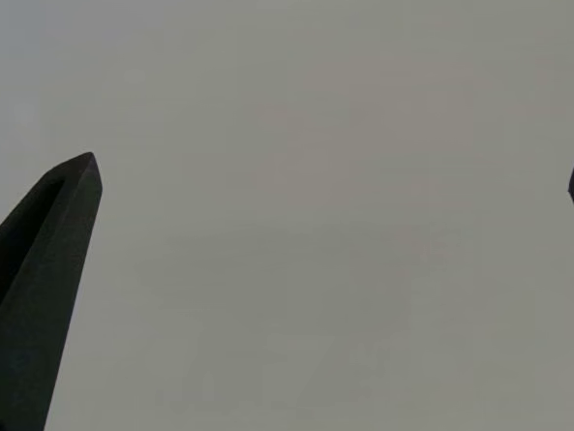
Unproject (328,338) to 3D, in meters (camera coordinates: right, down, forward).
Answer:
(0.014, 0.041, 0.208)

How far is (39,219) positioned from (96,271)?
0.469 ft

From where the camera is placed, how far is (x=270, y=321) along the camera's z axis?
0.706 feet

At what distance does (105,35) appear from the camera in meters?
0.37

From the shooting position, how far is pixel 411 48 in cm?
33.6

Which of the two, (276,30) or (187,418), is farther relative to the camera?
(276,30)

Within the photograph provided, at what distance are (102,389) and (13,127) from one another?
6.57 inches

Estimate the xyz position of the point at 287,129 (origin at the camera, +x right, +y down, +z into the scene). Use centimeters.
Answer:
(0.0, -4.1, 29.3)

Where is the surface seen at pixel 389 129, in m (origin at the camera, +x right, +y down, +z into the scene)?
(0.047, -0.040, 0.287)

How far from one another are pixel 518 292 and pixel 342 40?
7.41 inches

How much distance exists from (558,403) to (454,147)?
0.407 ft

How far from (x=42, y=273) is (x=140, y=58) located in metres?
0.28

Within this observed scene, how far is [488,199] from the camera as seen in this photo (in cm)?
25.0

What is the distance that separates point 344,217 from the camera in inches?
9.79

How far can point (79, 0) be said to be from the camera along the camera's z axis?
1.332 feet

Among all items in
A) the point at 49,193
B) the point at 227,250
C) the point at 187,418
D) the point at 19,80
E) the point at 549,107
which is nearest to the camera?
the point at 49,193

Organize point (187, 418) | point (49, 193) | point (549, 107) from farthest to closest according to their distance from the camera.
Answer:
point (549, 107), point (187, 418), point (49, 193)

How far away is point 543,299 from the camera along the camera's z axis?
0.21m

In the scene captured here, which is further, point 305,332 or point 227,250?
point 227,250

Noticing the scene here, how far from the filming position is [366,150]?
0.908ft

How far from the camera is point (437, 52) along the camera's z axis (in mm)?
332

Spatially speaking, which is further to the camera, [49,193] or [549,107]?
[549,107]

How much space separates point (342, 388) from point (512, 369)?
54 millimetres
